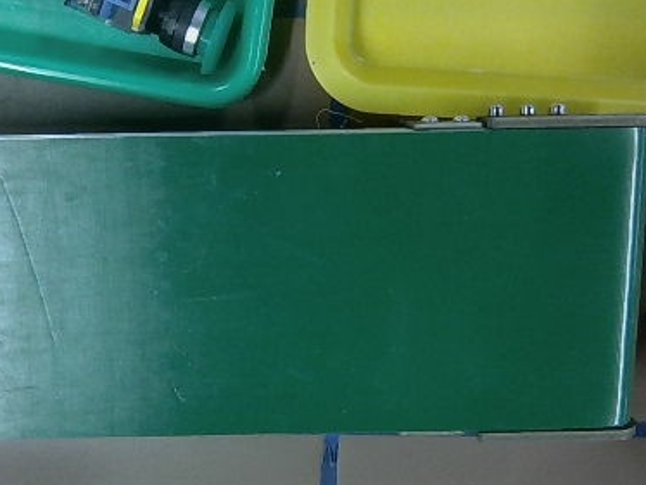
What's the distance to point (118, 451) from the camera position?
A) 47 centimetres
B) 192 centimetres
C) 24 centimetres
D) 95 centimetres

A

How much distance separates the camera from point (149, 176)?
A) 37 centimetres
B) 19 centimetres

A

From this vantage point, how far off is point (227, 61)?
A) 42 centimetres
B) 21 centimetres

A

